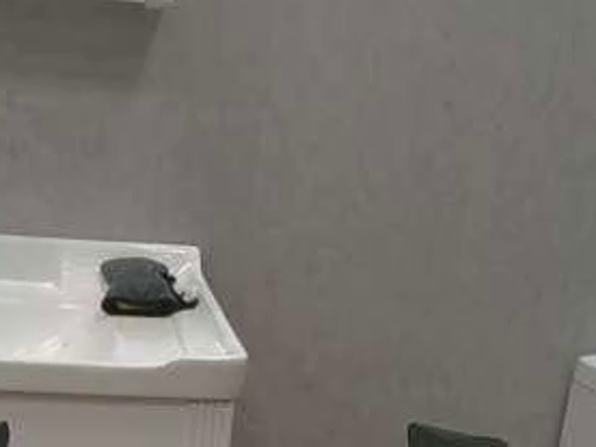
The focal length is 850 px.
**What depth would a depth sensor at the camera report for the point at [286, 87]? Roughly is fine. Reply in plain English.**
133cm.

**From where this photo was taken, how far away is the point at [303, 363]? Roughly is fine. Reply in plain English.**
About 142cm.

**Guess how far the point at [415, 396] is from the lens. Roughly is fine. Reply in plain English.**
147cm.

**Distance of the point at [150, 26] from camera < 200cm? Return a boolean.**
True

